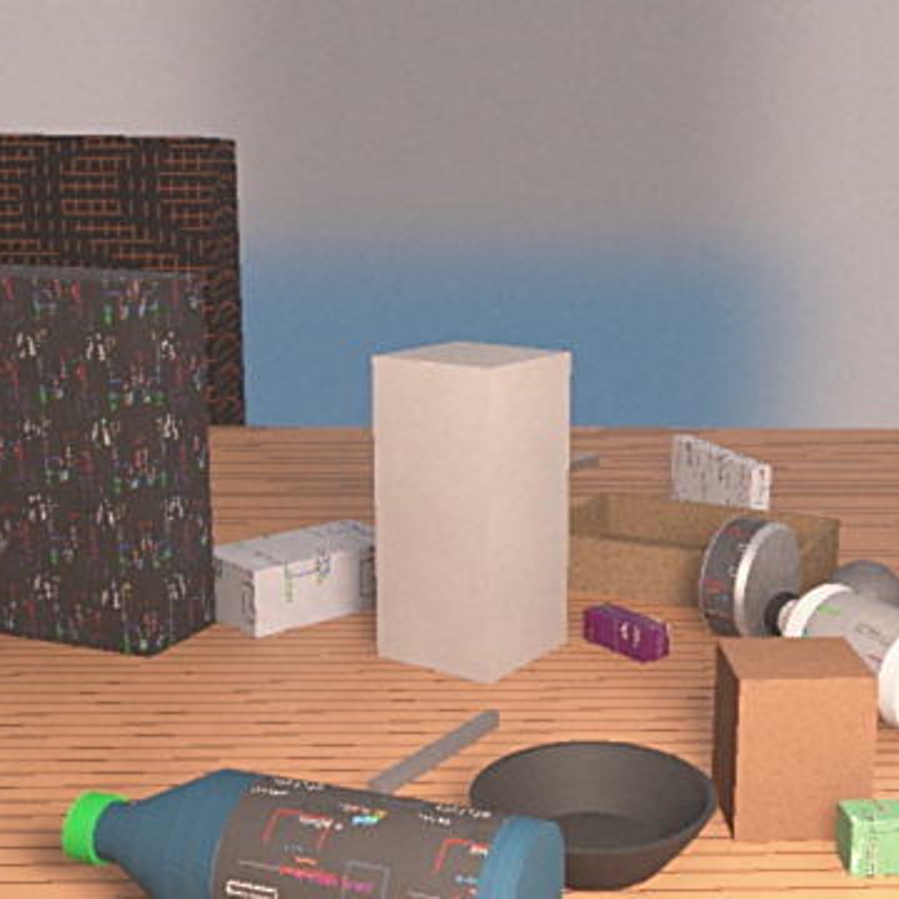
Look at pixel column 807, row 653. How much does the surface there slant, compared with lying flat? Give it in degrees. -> around 0°
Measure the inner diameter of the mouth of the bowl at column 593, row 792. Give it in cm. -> around 11 cm
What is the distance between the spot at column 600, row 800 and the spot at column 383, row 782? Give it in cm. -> around 11 cm
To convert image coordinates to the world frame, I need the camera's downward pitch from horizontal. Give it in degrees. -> around 12°
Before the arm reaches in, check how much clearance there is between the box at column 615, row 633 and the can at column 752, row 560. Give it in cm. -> around 3 cm
